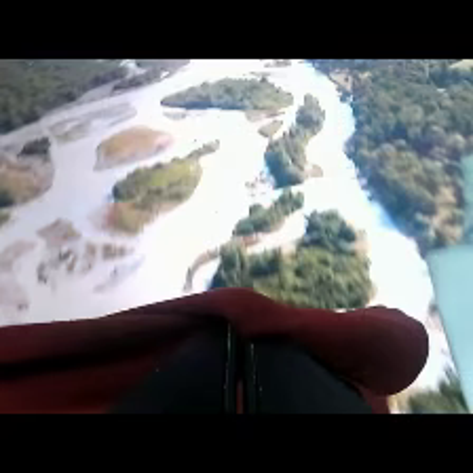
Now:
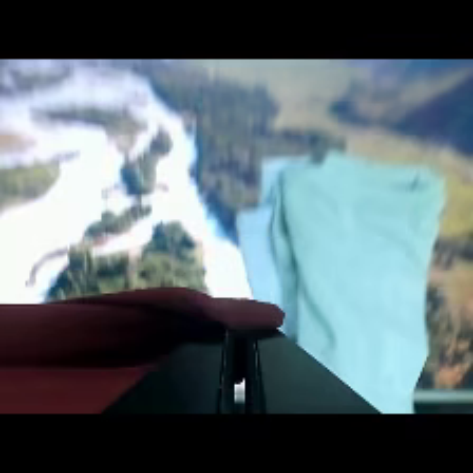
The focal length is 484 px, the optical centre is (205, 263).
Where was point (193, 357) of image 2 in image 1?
on the gripper
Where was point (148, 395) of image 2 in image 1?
on the gripper
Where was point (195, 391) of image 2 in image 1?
on the gripper
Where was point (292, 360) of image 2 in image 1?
on the gripper
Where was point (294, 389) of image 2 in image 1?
on the gripper
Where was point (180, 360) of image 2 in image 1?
on the gripper
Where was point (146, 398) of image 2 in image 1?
on the gripper
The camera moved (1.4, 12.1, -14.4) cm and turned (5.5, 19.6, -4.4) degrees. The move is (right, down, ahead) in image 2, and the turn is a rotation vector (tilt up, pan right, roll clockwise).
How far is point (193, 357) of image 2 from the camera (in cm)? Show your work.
Match in image 1: it moves with the camera, so can't triangulate
Depth by eye ≈ 13.2 cm
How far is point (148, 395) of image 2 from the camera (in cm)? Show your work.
Match in image 1: it moves with the camera, so can't triangulate
Depth by eye ≈ 10.9 cm
